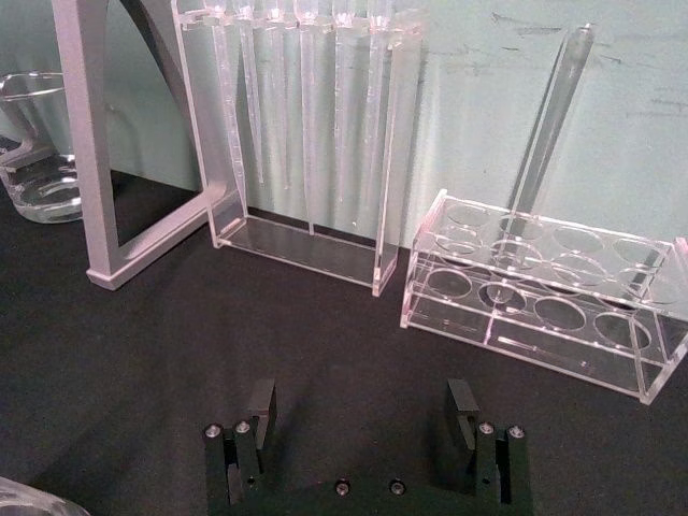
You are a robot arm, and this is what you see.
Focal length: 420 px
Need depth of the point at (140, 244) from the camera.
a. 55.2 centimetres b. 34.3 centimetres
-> b
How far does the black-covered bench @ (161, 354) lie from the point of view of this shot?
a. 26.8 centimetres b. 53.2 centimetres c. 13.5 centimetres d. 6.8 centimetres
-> a
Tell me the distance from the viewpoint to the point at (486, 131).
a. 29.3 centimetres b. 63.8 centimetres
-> a
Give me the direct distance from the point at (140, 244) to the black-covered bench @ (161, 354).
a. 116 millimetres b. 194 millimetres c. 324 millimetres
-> a
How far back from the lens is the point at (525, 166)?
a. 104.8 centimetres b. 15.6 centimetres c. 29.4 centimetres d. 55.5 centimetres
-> c
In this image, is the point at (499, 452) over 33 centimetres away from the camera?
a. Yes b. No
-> b
